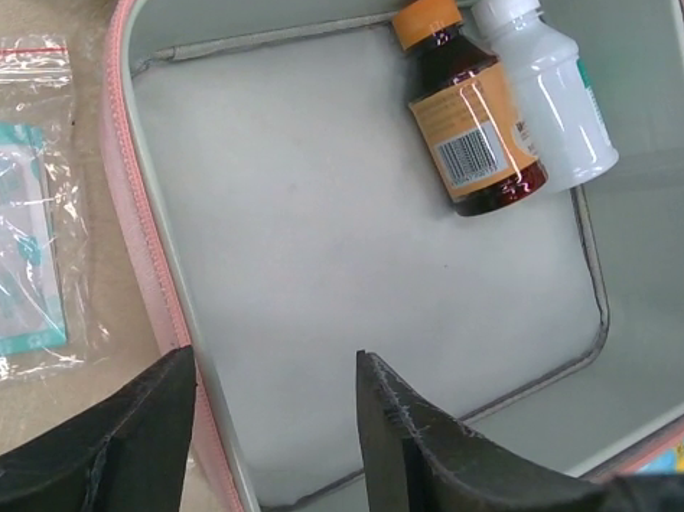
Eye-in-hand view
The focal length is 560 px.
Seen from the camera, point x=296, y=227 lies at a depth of 26 centimetres.
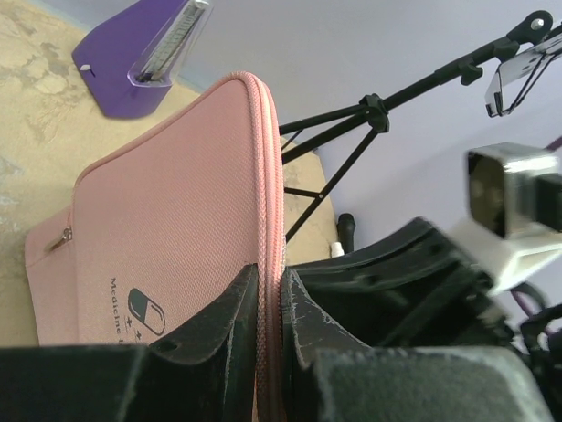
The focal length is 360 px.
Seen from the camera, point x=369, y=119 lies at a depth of 52 centimetres.
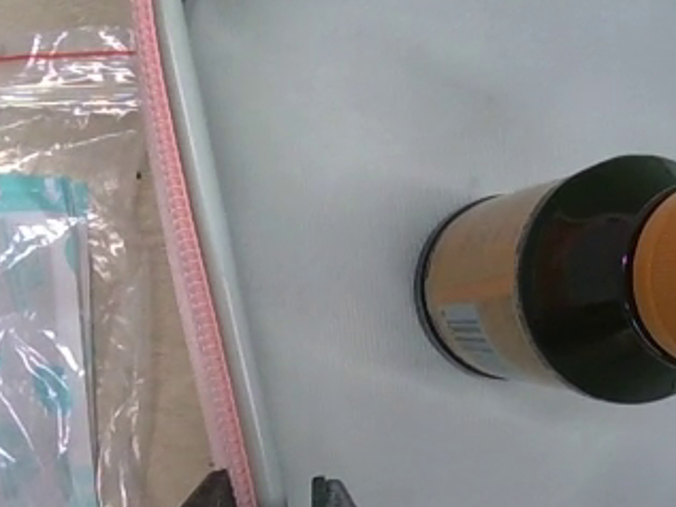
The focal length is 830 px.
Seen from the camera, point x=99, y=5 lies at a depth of 20 centimetres.
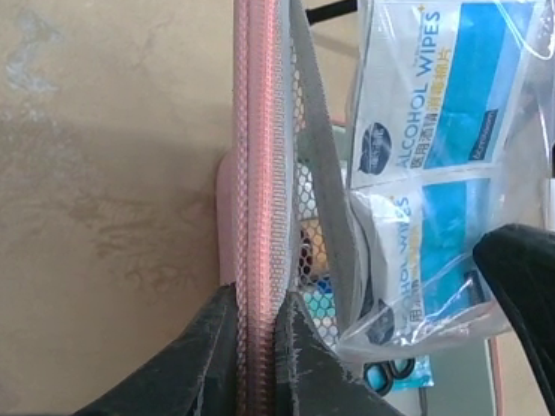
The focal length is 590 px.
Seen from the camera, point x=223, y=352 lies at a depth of 10 centimetres.
